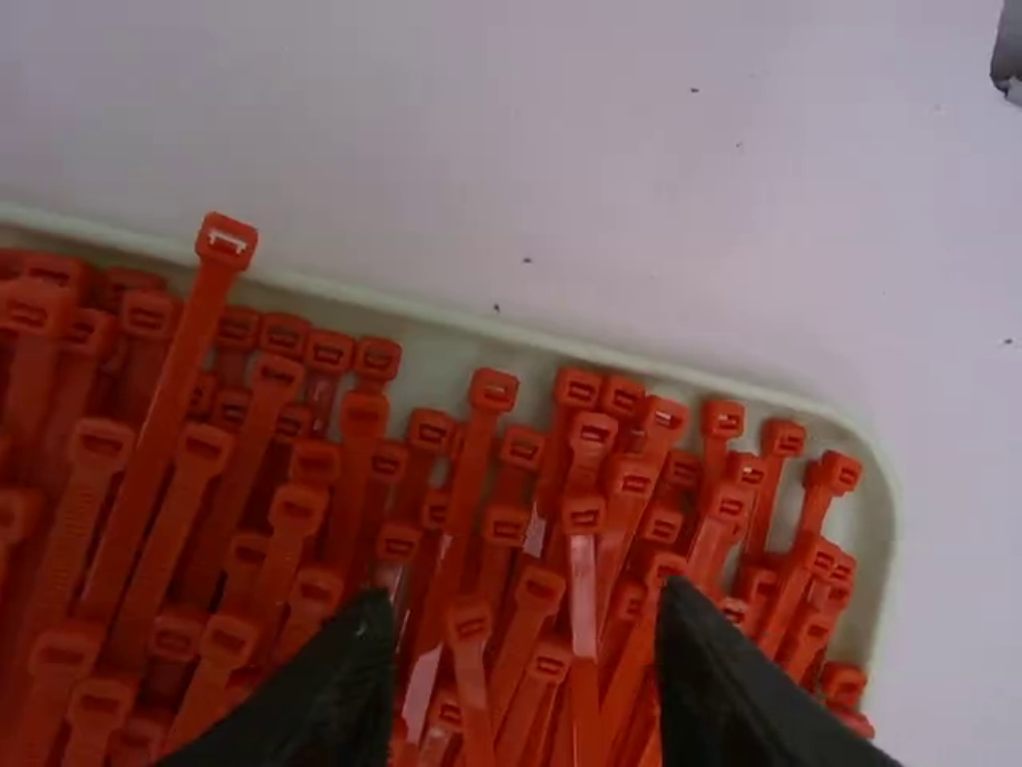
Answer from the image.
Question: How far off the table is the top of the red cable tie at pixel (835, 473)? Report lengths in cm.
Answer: approx. 1.8 cm

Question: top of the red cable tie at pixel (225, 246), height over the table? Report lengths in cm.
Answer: approx. 2.1 cm

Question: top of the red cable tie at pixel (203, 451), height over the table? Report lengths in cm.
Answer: approx. 1.6 cm

